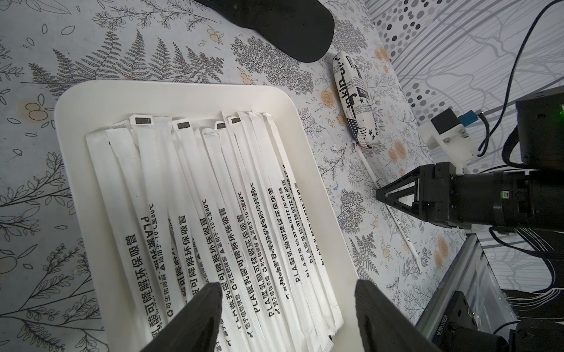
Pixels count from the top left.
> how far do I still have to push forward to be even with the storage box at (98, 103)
About 83 mm.
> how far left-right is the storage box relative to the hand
Left by 130 mm.
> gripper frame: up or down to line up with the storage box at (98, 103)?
Up.
